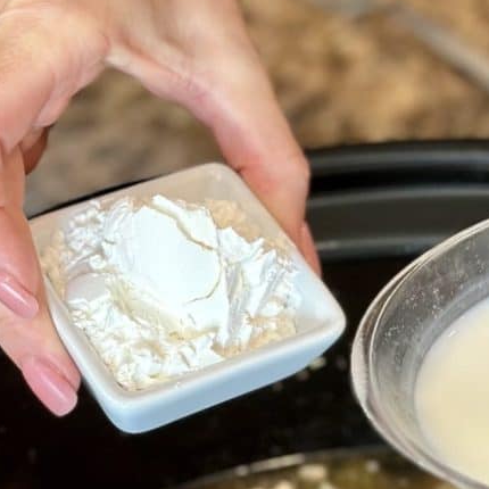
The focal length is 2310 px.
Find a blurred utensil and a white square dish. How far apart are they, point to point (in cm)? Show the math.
Blurred utensil: at (359, 2), depth ≈ 96.4 cm
White square dish: at (228, 370), depth ≈ 56.0 cm
Gap across the image ≈ 15.0 cm
Depth gap = 96.4 − 56.0 = 40.4 cm
Straight-line distance = √(gap across the image² + depth gap²) = √(15.0² + 40.4²) = 43.1 cm
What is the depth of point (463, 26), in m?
0.960
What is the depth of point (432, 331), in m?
0.576
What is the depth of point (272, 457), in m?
0.719
